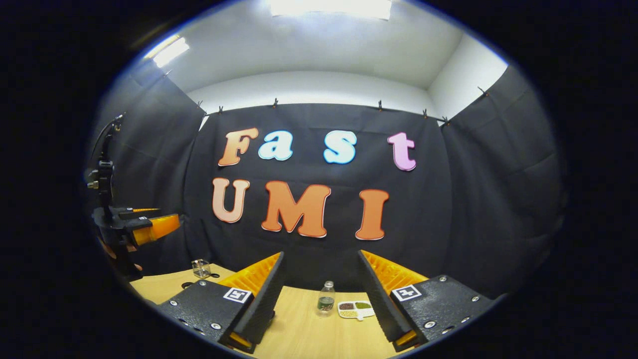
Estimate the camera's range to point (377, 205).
33.4 inches
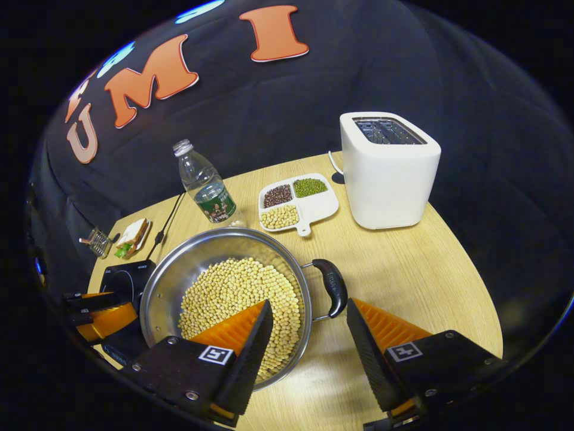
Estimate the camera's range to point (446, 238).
9.7 inches
